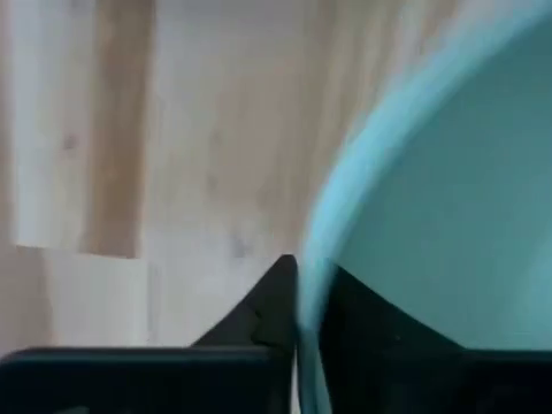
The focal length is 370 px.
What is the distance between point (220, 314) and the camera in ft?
0.497

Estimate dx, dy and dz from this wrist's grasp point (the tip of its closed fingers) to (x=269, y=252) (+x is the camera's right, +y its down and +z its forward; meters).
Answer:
(-0.013, -0.002, 0.036)

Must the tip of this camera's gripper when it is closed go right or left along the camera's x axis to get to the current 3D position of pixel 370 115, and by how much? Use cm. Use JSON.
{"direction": "right", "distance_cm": 2.4}

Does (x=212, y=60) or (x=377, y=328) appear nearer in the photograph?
(x=377, y=328)

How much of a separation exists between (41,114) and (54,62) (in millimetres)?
17

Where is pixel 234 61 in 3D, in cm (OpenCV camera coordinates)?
(-1.4, -4.8, 12.3)

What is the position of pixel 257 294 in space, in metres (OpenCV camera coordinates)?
(-0.004, 0.018, 0.078)

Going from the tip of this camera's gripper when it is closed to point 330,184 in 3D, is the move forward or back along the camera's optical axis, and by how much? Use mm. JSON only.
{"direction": "forward", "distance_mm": 29}

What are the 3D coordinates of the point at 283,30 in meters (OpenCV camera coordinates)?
(0.002, -0.058, 0.122)

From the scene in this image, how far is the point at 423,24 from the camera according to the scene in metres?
0.125

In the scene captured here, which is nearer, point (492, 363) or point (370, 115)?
point (492, 363)

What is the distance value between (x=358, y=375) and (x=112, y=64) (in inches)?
4.56

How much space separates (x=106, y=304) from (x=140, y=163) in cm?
5.9

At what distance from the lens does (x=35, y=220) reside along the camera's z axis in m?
0.134

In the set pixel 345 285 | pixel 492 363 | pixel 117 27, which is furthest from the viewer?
pixel 117 27

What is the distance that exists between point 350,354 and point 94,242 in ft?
0.353

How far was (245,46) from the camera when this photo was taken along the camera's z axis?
0.401 ft

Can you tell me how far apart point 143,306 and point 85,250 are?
31 millimetres

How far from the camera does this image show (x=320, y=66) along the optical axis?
12.6 cm

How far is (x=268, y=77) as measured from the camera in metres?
0.126

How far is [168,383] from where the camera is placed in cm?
3.4

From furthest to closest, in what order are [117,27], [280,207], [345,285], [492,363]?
[280,207] → [117,27] → [345,285] → [492,363]

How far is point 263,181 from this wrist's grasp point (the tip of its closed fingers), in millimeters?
43

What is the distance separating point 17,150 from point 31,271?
46 mm

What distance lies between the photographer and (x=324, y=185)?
13.9 centimetres

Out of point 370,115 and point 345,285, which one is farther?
point 370,115

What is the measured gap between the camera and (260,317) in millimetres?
67
